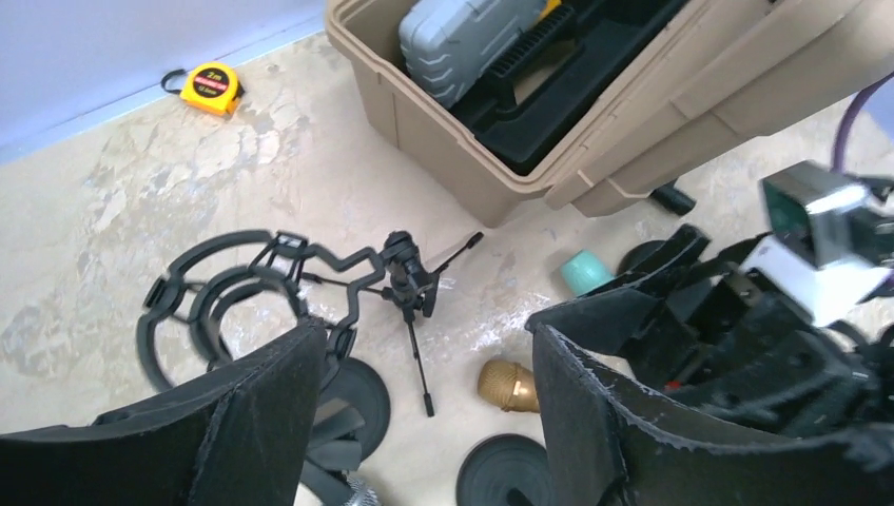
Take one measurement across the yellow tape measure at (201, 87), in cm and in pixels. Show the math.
Real size ≈ 5.7 cm
Edges: (193, 106), (214, 62)
Apparent size = √((214 − 193)² + (106 − 62)²) = 49 px
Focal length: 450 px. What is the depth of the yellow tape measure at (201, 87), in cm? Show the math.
Distance from the camera = focal length × real size ÷ apparent size = 450 × 5.7 ÷ 49 = 52.3 cm
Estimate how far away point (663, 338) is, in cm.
27.6
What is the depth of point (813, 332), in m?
0.197
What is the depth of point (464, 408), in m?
0.470
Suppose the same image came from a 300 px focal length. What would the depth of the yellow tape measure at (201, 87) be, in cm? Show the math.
Distance from the camera = focal length × real size ÷ apparent size = 300 × 5.7 ÷ 49 = 34.9 cm
